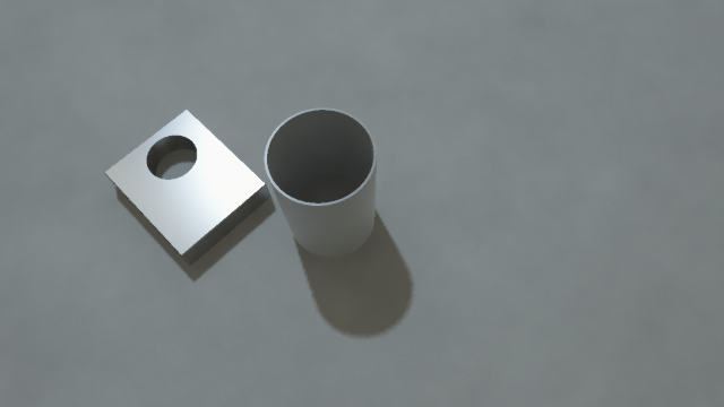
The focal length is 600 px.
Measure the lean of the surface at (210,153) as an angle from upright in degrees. 90
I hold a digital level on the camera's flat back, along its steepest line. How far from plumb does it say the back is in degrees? 65
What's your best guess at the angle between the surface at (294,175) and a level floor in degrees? 88
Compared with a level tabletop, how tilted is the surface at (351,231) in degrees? 88
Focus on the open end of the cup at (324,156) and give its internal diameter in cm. 4.4
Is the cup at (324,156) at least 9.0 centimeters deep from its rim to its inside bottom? No
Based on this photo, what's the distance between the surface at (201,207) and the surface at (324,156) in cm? 6.5
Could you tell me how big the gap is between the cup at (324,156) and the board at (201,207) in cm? 1.2
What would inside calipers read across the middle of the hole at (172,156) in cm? 2.6
